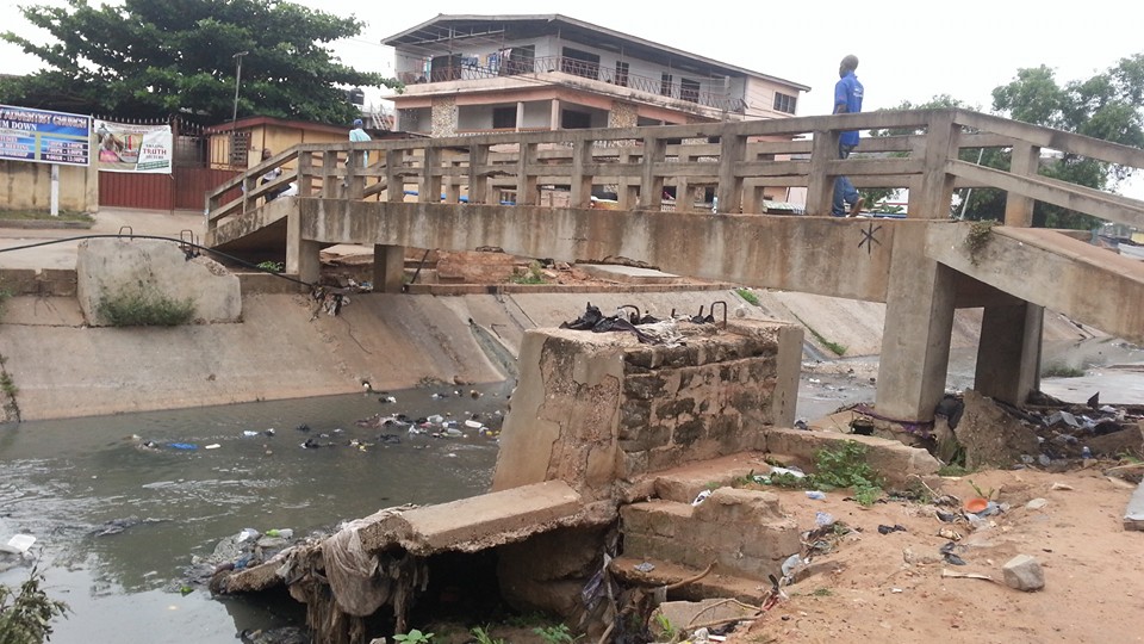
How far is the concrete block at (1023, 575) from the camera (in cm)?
393.0
